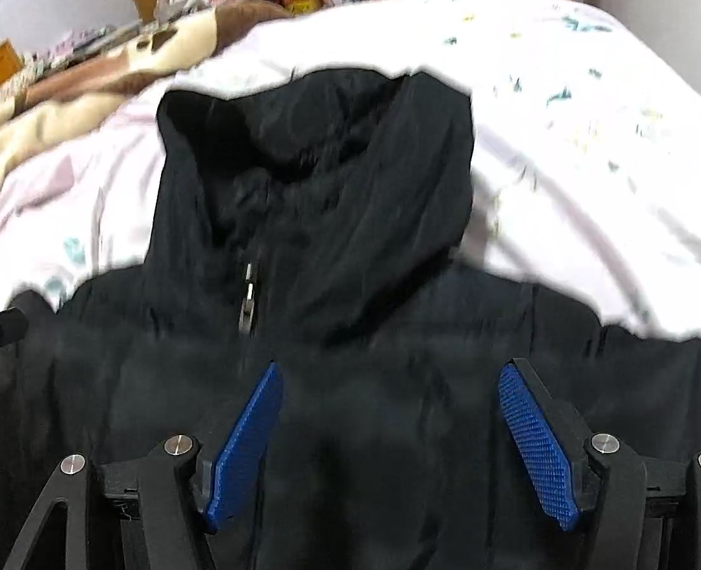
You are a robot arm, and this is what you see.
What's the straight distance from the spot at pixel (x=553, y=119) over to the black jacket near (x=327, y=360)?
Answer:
Around 31.7 cm.
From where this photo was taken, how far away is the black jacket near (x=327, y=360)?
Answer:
About 20.3 cm from the camera.
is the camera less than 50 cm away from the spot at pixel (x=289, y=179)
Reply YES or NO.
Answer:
YES
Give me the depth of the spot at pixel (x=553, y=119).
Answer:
Around 32.6 cm.
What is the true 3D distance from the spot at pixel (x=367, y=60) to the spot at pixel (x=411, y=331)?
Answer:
Straight line: 48.6 cm.
